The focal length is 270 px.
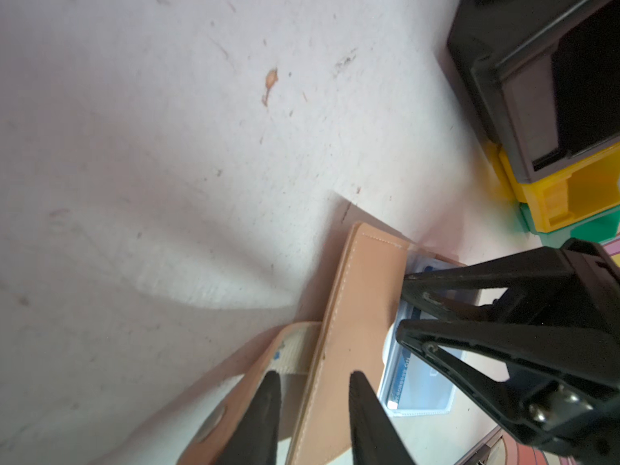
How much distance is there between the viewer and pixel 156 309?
3.00 inches

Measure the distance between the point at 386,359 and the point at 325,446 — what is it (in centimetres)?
5.0

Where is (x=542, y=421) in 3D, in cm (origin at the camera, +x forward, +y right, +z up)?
(12.1, 10.4, -7.9)

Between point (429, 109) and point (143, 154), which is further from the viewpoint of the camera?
point (429, 109)

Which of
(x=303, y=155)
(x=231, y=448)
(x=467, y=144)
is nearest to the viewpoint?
(x=231, y=448)

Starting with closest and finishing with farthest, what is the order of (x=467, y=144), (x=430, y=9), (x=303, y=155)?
(x=303, y=155), (x=430, y=9), (x=467, y=144)

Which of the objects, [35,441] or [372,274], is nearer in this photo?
[35,441]

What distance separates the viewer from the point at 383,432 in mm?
67

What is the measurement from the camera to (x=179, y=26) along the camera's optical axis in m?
0.065

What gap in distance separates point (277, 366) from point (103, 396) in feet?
0.177

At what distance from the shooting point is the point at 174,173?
0.234 ft

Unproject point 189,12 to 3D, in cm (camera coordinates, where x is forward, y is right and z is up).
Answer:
(6.5, -2.9, 4.9)

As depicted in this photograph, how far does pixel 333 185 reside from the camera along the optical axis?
0.355 ft

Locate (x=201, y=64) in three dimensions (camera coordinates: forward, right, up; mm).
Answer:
(70, -27, 40)

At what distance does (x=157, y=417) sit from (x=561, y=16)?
18.6 centimetres

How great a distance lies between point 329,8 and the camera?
8.9cm

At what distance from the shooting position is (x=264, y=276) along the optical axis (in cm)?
9.7

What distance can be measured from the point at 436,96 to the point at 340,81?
72mm

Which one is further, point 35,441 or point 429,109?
point 429,109

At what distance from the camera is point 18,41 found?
0.050 m

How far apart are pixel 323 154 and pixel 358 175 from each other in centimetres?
2.2

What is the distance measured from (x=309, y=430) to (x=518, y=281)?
0.119 meters

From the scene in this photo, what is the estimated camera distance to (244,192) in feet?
0.278
